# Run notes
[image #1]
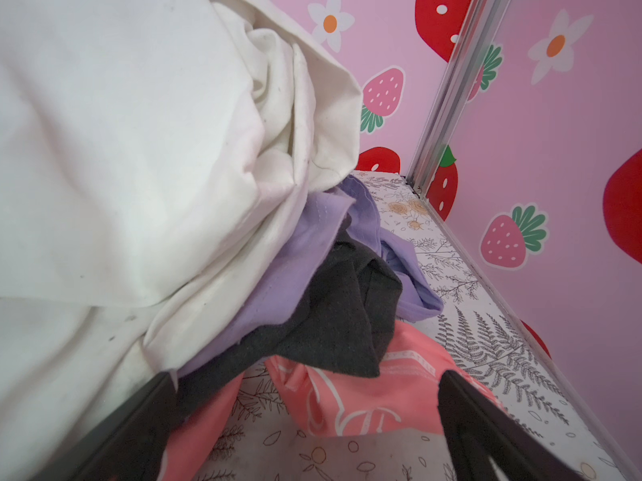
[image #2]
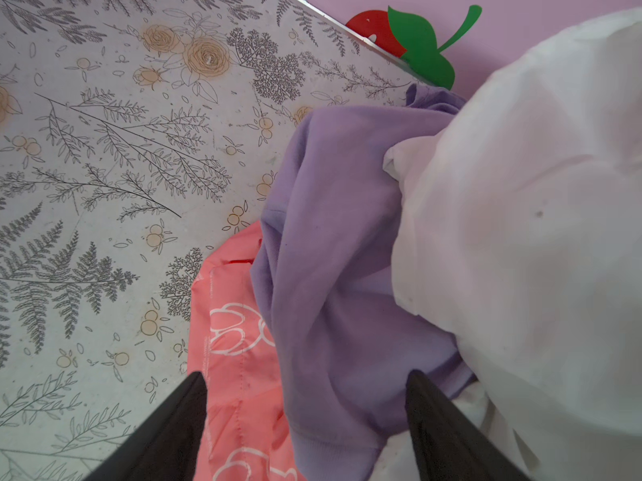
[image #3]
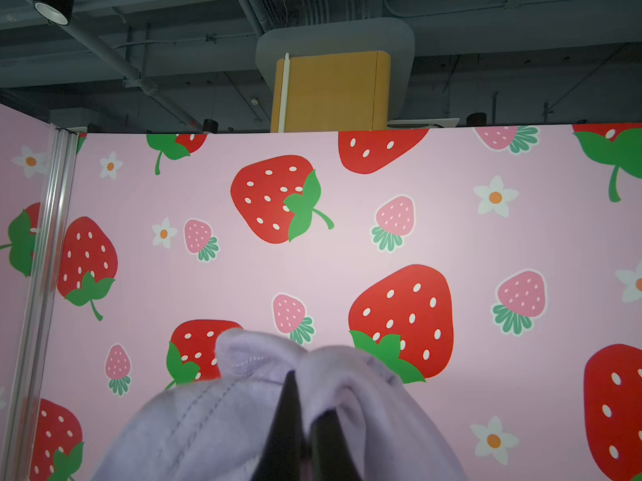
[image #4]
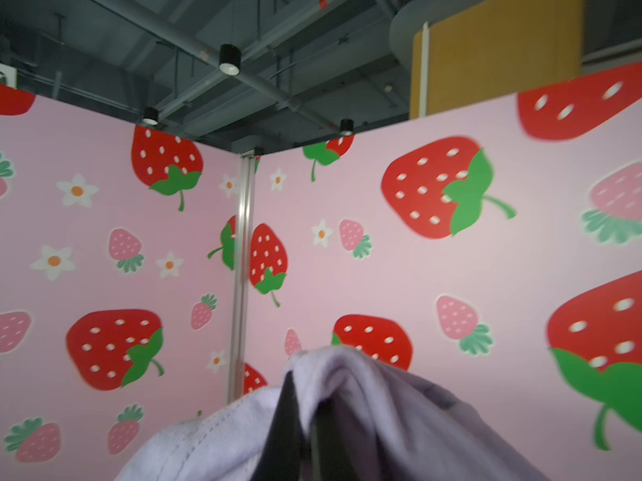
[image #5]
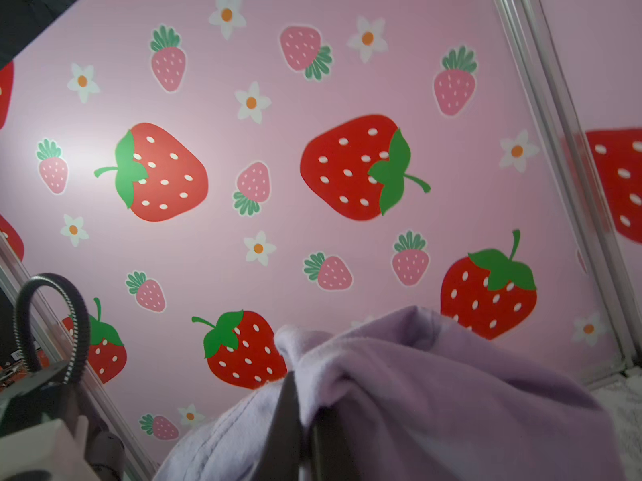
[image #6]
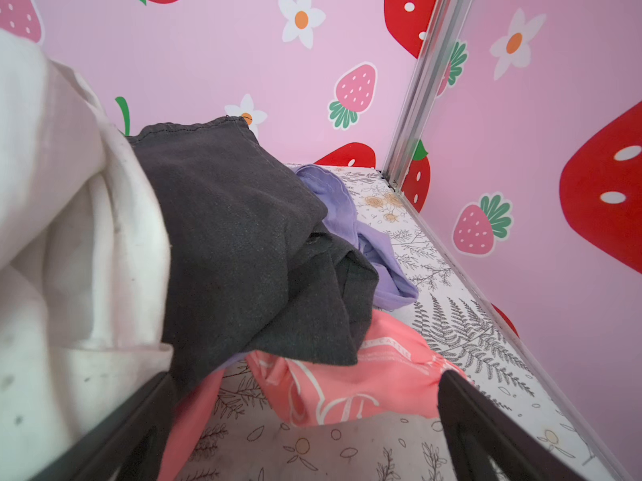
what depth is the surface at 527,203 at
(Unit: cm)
30.3 cm
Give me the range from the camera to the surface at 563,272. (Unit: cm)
27.2 cm
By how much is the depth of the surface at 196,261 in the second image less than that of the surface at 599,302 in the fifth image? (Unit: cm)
30.5 cm
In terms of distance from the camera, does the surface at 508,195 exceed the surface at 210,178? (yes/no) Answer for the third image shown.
No
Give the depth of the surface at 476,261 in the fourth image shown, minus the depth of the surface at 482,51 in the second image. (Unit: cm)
15.3 cm
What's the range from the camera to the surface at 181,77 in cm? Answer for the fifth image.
45.7 cm
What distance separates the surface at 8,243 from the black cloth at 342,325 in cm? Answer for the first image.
13.1 cm
